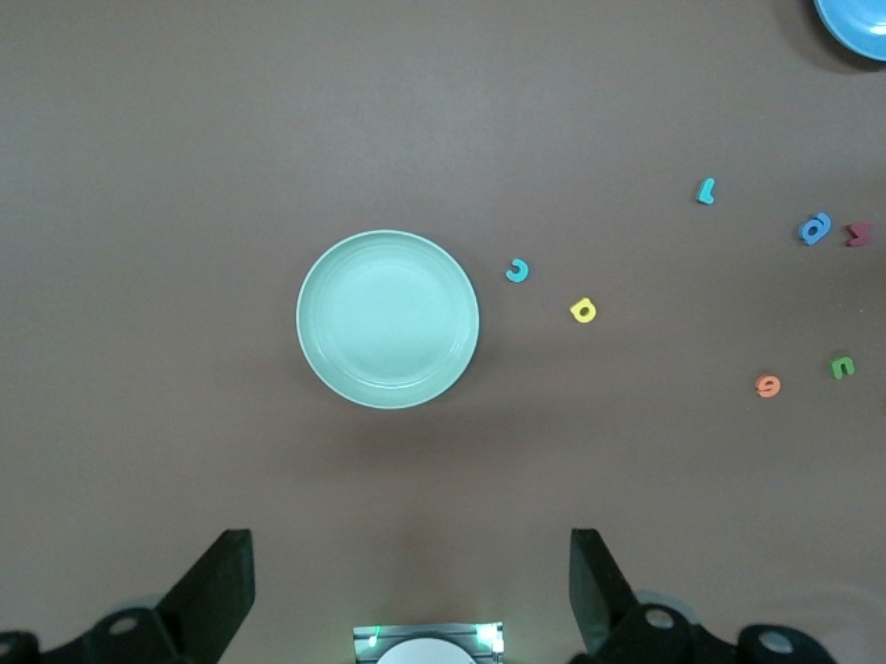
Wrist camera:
The plate seen at x=385, y=311 is approximately 196mm in width.
